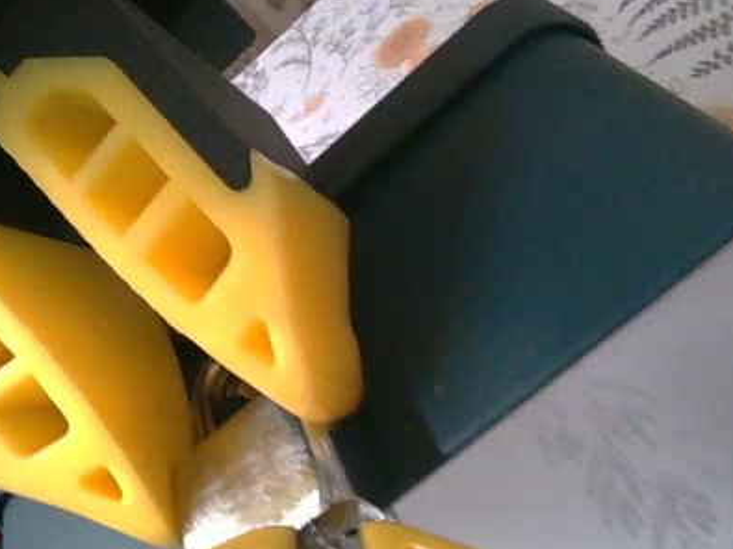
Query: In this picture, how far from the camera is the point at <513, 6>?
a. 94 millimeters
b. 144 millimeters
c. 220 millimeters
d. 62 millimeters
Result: b.
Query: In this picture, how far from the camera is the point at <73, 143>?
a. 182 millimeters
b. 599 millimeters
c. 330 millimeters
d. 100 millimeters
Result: d.
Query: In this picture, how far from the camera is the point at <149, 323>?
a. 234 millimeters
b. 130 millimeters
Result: b.
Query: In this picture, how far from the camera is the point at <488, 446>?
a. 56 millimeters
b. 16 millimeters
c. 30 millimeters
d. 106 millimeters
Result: d.
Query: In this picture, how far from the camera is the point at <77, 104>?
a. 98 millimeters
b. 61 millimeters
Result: a.
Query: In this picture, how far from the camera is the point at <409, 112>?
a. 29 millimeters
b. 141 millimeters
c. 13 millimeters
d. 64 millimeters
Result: b.
